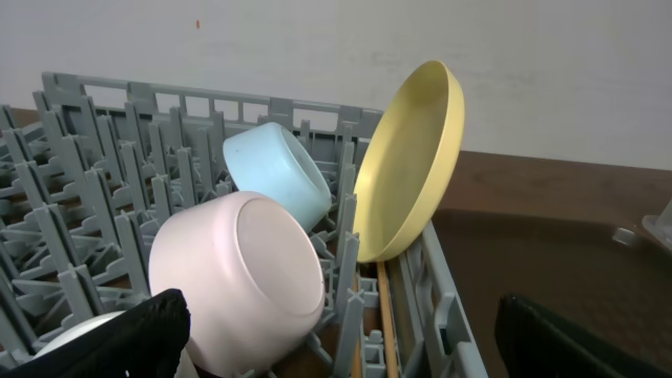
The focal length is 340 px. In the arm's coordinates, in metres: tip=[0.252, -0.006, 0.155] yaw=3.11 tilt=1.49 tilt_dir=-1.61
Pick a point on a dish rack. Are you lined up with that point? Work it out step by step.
Dish rack: at (96, 179)
Where the gripper would land if it went straight down: below the picture
Error right in the picture ≈ -0.191 m
Error up in the picture ≈ 0.175 m
Picture right, in the arm's axes = (cos(yaw), sin(yaw)) = (cos(3.11), sin(3.11)) = (-1.000, 0.032)
Picture up, in the arm's axes = (-sin(yaw), cos(yaw)) = (-0.032, -1.000)
Move = error right × picture right + error up × picture up = -0.191 × (-1.000, 0.032) + 0.175 × (-0.032, -1.000) = (0.185, -0.181) m
Goal = tip + move = (0.252, -0.006) + (0.185, -0.181) = (0.437, -0.187) m
Distance to move = √(0.185² + (-0.181)²) = 0.259 m
Lined up (within 0.02 m)? 0.259 ≥ 0.02, so no
